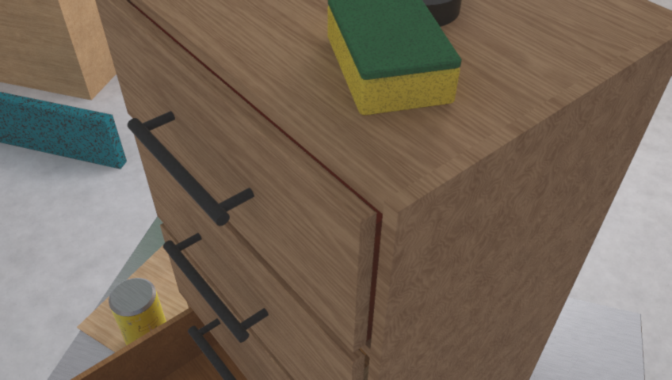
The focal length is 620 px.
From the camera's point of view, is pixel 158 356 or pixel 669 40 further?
pixel 158 356

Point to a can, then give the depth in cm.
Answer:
(135, 308), 86.9 cm

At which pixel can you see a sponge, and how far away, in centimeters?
(392, 55), 37.1 centimeters

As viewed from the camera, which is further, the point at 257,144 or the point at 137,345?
the point at 137,345

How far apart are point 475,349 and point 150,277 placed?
654mm

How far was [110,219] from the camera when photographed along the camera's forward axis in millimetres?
1978

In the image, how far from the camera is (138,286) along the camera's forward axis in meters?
0.894

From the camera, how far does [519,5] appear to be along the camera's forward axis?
480mm

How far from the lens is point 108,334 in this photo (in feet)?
3.209

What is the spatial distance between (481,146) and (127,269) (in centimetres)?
85.2

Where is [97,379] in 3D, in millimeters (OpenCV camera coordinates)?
(-312, 248, 813)

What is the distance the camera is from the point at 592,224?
59.8cm

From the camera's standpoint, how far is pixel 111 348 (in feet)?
3.151

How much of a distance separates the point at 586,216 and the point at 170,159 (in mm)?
371

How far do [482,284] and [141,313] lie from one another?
0.556m

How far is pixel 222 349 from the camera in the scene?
946 millimetres

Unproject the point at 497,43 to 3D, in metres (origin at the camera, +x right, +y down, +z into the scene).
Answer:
(0.115, -0.105, 0.442)

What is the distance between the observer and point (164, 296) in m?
1.030

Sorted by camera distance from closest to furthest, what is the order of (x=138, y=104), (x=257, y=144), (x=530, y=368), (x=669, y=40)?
1. (x=257, y=144)
2. (x=669, y=40)
3. (x=138, y=104)
4. (x=530, y=368)
